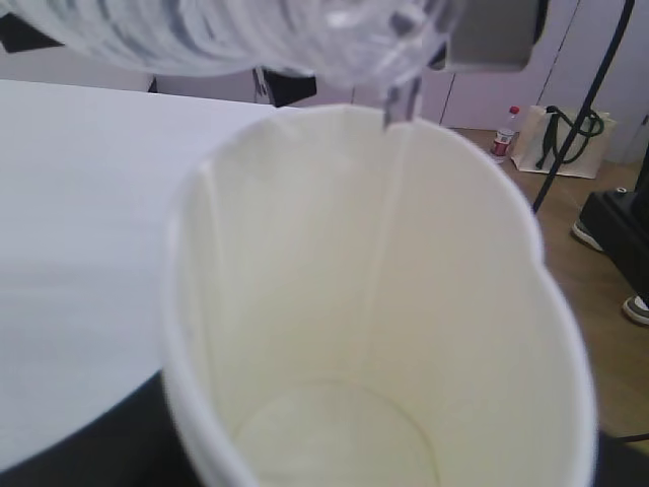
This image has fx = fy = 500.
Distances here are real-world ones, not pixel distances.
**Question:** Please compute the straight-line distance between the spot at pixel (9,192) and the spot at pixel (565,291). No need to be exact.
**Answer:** 1.51 m.

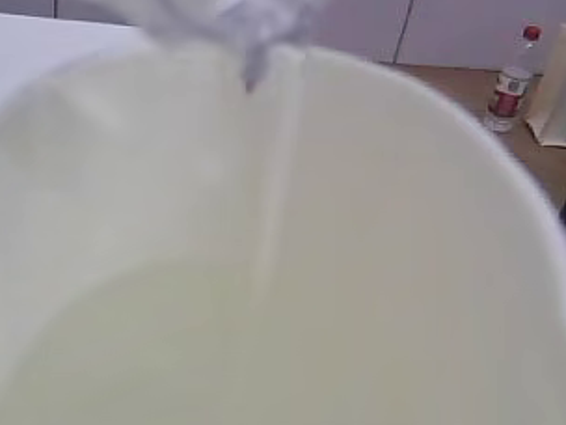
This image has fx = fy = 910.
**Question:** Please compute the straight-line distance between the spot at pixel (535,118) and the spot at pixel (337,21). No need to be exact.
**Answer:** 0.50 m.

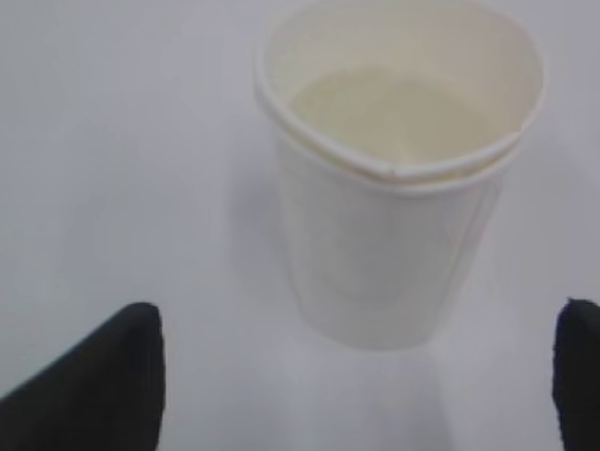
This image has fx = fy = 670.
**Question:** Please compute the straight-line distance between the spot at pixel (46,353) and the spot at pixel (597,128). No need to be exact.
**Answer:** 0.22 m.

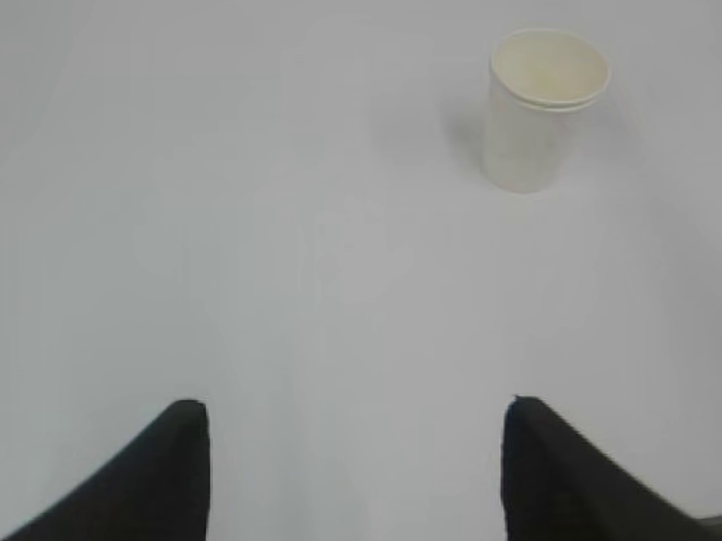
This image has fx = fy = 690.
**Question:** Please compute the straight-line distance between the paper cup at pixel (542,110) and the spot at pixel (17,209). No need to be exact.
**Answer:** 0.34 m.

